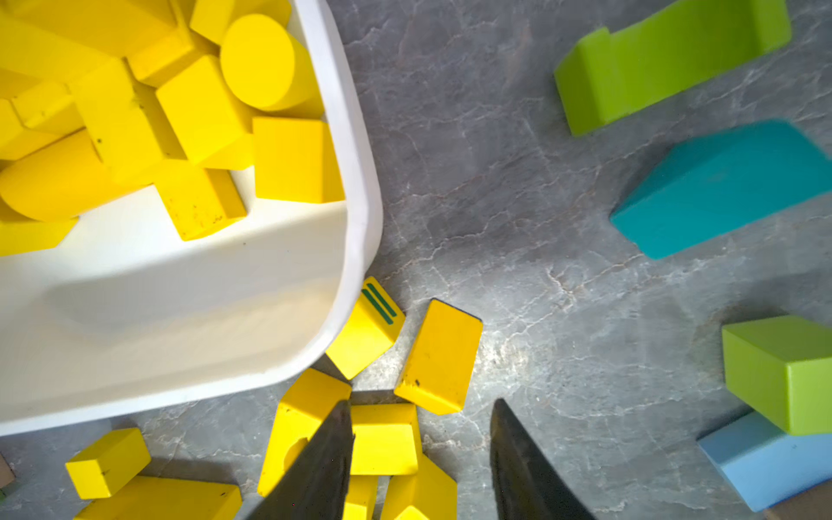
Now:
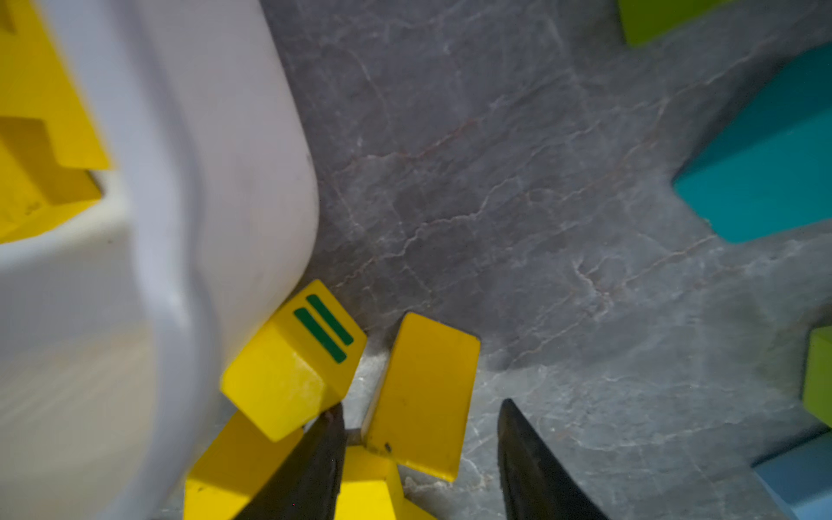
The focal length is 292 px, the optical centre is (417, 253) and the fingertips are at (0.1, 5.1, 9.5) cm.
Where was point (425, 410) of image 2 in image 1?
[442, 361]
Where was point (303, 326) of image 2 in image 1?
[368, 300]
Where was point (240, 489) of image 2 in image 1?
[314, 413]
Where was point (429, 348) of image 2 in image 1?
[447, 324]
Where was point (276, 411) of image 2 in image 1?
[350, 355]
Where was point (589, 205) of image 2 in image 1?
[555, 230]
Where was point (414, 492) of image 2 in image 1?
[430, 449]
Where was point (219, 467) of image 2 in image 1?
[301, 396]
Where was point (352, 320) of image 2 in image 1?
[395, 303]
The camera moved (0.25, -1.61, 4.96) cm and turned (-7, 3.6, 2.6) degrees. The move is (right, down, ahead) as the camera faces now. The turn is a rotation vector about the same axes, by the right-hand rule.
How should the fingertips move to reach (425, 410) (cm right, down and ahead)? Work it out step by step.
Match in image 1: (442, 361)
Lens distortion: small
Without the rotation = (442, 361) rotated by (7, -3.6, -2.6) degrees = (427, 321)
Disparity in y = 321 − 410 = -89 px
Pixels from centre = 321 − 253 = 68 px
Depth = (focal length × move down − pixels from centre × move ahead) / disparity = (292 × (-1.61) − 68 × 4.96) / (-89) = (-470.12 − 337.28) / (-89) = -807.4 / (-89) = 9.1 cm
Right of the camera ≈ 0.3 cm
Down from the camera ≈ 4.5 cm
Offset = (right, down, depth) − fingertips = (0.3, 4.5, 9.1) − (0.1, 5.1, 9.5) = (0.2, -0.6, -0.4) cm
Between the fingers? yes
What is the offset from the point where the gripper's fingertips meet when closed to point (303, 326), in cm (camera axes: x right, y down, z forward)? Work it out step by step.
Match in image 1: (368, 300)
Lens distortion: small
Without the rotation = (368, 300) rotated by (7, -3.6, -2.6) degrees = (351, 267)
Disparity in y = 267 − 326 = -59 px
Pixels from centre = 267 − 253 = 14 px
Depth = (focal length × move down − pixels from centre × move ahead) / disparity = (292 × (-1.61) − 14 × 4.96) / (-59) = (-470.12 − 69.44) / (-59) = -539.56 / (-59) = 9.1 cm
Right of the camera ≈ -3.6 cm
Down from the camera ≈ 2.1 cm
Offset = (right, down, depth) − fingertips = (-3.6, 2.1, 9.1) − (0.1, 5.1, 9.5) = (-3.7, -3.0, -0.4) cm
Between the fingers? no
